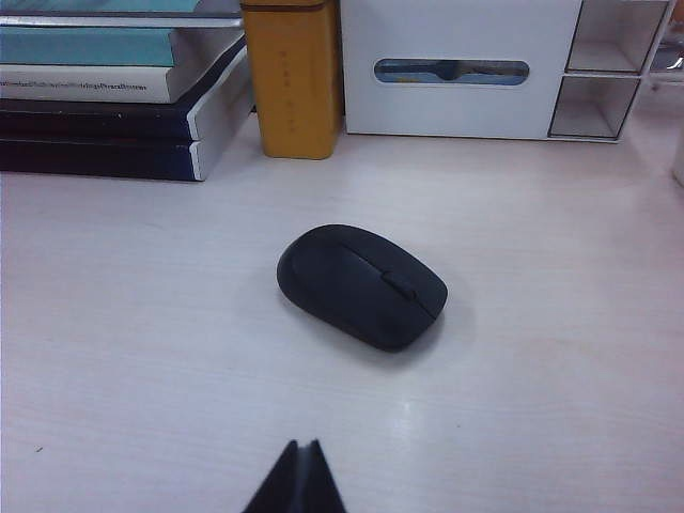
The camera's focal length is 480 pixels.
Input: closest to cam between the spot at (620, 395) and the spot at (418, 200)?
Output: The spot at (620, 395).
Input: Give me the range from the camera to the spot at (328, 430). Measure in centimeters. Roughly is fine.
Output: 22 cm.
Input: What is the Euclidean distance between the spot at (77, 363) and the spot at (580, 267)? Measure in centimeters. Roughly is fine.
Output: 29 cm.
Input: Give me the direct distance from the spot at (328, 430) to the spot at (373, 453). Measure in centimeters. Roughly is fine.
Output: 2 cm.
